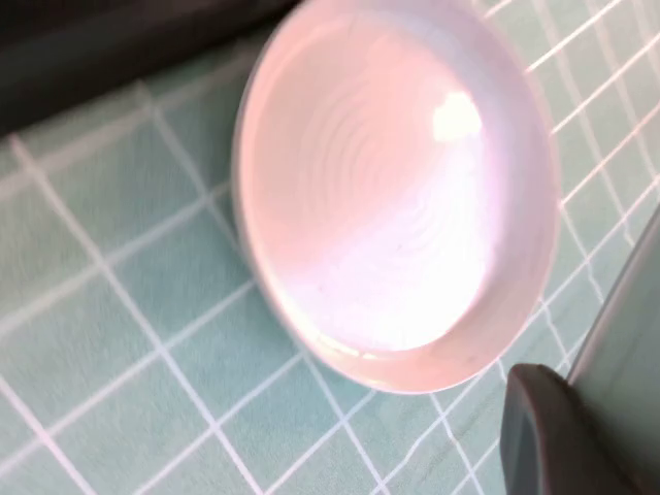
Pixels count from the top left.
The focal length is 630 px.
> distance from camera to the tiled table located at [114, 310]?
The depth of the tiled table located at [114, 310] is 23.6 cm.
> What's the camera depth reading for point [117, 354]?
By my estimate, point [117, 354] is 23.5 cm from the camera.
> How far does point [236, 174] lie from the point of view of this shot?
Point [236, 174] is at a depth of 23.9 cm.
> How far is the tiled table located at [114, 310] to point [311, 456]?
The 3D distance between the tiled table located at [114, 310] and point [311, 456] comes to 10.9 cm.
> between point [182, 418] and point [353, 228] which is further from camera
Checking point [182, 418] against point [353, 228], the farther from the camera turns out to be point [353, 228].
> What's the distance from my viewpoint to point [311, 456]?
Point [311, 456] appears at a camera distance of 28.0 cm.
